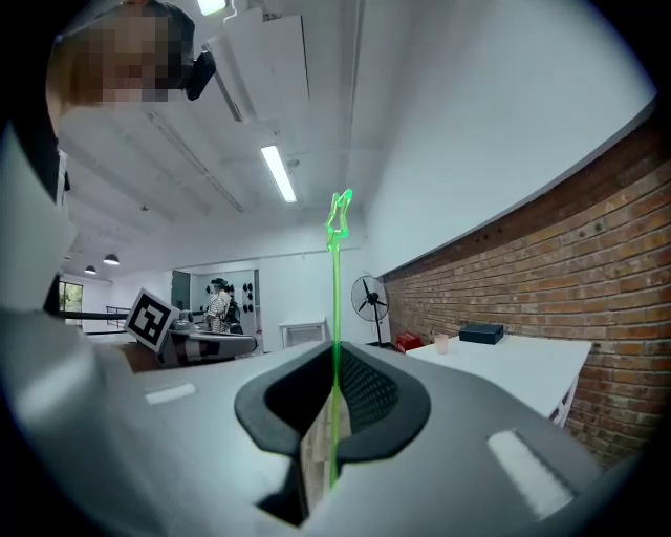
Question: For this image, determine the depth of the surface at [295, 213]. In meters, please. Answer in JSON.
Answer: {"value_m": 3.510}

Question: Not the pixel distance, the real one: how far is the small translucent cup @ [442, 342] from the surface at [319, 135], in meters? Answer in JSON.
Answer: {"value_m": 2.707}

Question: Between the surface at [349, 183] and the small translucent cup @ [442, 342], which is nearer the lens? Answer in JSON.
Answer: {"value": "small translucent cup @ [442, 342]"}

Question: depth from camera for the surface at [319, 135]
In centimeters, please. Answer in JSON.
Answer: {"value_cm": 188.6}

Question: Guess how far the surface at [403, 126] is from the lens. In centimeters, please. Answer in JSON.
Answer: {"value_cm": 123.3}

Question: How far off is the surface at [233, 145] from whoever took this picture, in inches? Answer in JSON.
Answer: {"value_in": 70.6}

